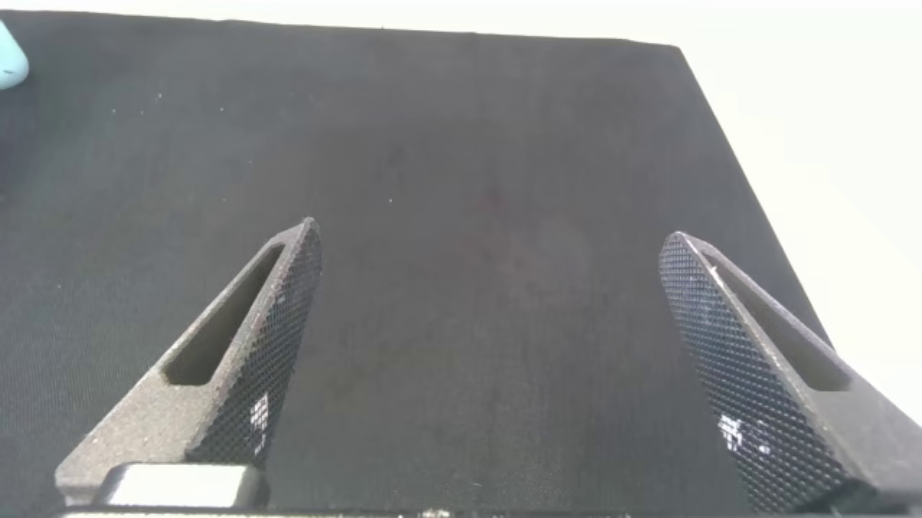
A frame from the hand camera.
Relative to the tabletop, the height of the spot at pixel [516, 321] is 0.000 metres.
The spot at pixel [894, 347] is 0.000 metres above the tabletop.
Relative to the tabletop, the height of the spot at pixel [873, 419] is 0.228 metres.
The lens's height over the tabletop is 0.300 metres.
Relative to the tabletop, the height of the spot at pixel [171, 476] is 0.229 metres.
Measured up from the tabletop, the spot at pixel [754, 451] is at 0.210 metres.
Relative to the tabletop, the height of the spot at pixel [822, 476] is 0.224 metres.
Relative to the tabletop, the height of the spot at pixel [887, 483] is 0.231 metres.
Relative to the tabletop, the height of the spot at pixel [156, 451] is 0.227 metres.
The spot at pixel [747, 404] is 0.213 metres above the tabletop.
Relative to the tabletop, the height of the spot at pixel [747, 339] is 0.220 metres.
